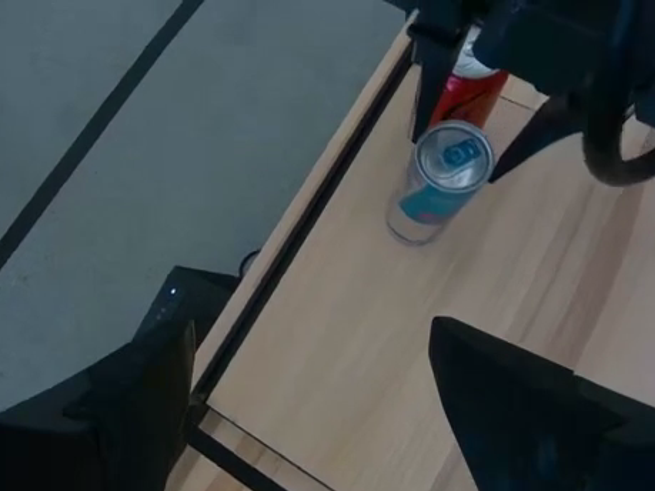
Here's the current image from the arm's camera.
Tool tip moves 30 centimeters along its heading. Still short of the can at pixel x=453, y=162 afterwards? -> Nope
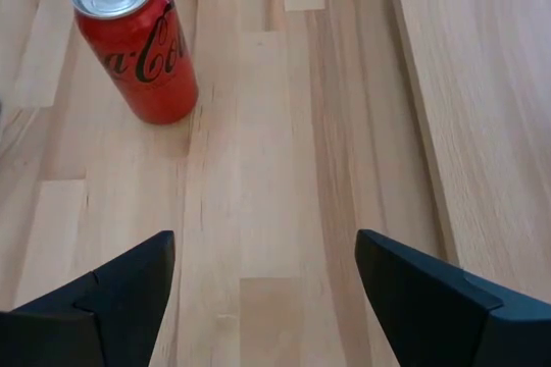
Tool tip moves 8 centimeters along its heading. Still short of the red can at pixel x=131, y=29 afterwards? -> Yep
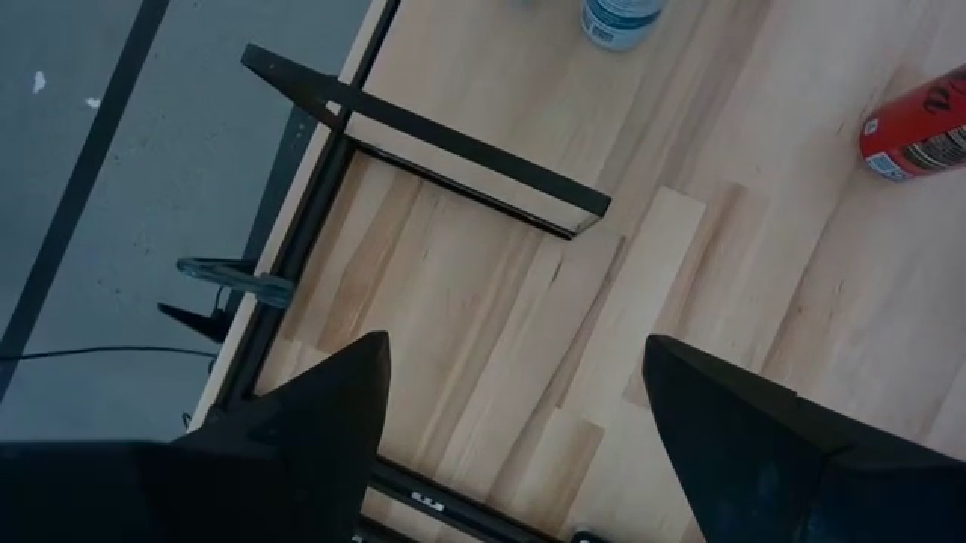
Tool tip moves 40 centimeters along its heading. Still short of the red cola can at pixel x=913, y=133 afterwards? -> Nope
